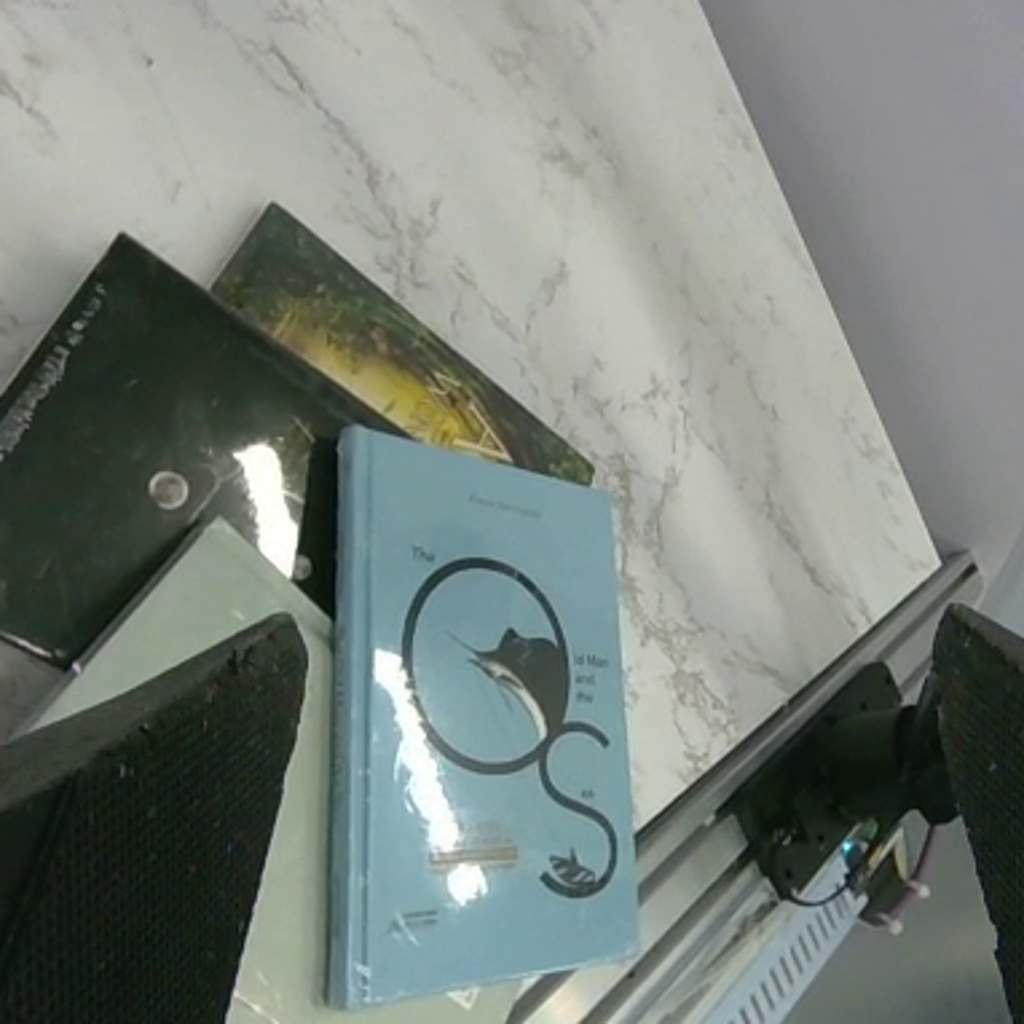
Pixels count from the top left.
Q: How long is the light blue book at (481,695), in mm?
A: 211
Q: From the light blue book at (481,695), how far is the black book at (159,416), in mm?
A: 165
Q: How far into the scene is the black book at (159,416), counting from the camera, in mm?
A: 391
